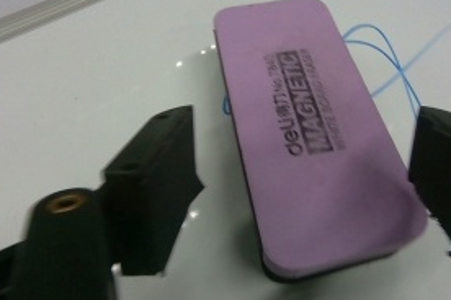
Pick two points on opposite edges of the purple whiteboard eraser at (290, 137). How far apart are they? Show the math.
Real size ~ 4.9 cm
Endpoints: (241, 148), (379, 118)
Size in pixels = sqrt((379 - 241)**2 + (148 - 118)**2) = 141 px
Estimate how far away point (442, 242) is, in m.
0.127
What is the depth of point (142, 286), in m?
0.117
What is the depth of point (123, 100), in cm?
15.9
